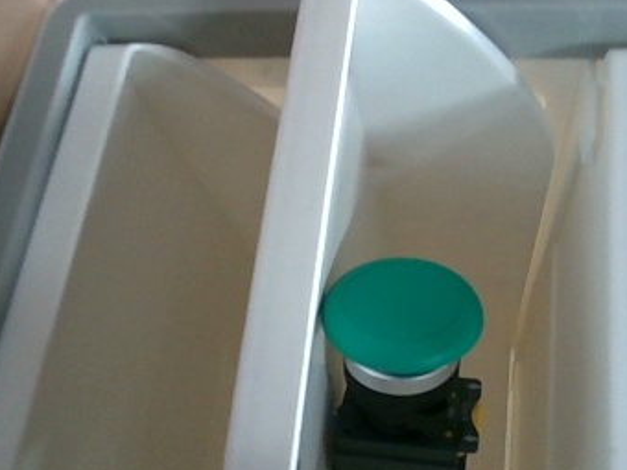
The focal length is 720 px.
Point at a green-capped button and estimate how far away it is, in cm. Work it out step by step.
Location: (397, 316)
Edges: (402, 258), (402, 375)
Span in pixels = 375 - 258 = 117 px
True span: about 2.7 cm
Depth = focal length * true span / span in pixels = 720 * 2.7 / 117 = 16.6 cm
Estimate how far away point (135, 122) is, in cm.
19.3
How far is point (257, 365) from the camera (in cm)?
12.5
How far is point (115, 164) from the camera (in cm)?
18.4
